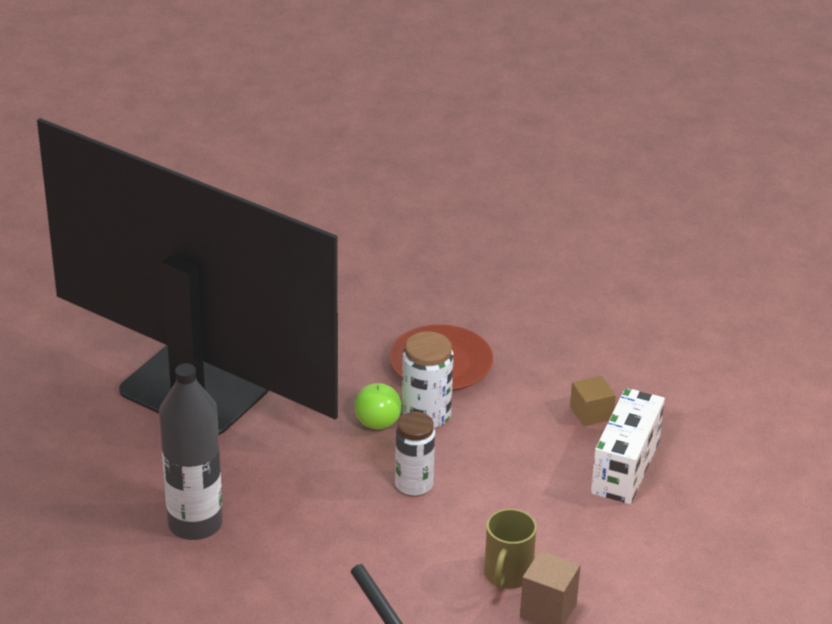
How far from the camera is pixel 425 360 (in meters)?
3.27

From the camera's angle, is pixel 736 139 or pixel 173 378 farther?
pixel 736 139

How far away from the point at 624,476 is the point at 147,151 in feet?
4.38

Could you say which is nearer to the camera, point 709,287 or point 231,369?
point 231,369

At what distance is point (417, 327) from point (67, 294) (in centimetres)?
62.2

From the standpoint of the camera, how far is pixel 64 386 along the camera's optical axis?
3.44 metres

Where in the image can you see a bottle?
[191,458]

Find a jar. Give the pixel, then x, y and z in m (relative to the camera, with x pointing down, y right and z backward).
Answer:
[427,376], at (0.106, 0.019, -3.291)

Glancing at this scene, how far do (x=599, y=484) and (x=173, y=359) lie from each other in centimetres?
74.7

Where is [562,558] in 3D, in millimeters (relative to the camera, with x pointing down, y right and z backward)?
(372, 221, -3011)

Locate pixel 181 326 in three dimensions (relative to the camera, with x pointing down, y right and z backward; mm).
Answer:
(24, -389, -3314)

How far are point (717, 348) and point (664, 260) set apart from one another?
0.27 meters

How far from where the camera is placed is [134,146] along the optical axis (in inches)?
158.79

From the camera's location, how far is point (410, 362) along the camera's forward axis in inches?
129.68

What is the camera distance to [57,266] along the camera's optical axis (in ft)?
11.36

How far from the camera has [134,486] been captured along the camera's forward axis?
10.635 feet

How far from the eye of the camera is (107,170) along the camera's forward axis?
325.3cm

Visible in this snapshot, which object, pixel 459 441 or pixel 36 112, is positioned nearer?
pixel 459 441

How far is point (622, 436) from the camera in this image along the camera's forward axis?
3.21 meters
